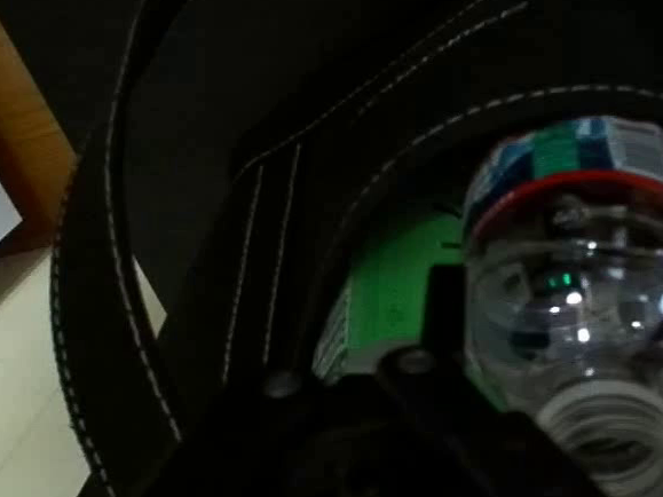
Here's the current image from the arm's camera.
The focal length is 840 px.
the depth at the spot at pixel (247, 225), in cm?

around 41.4 cm

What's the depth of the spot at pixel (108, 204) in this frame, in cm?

around 29.6 cm

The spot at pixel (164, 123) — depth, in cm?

around 50.1 cm

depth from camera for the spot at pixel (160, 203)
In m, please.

around 0.530 m

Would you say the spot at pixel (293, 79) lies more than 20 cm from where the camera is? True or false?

true

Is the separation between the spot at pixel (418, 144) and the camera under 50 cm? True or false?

true

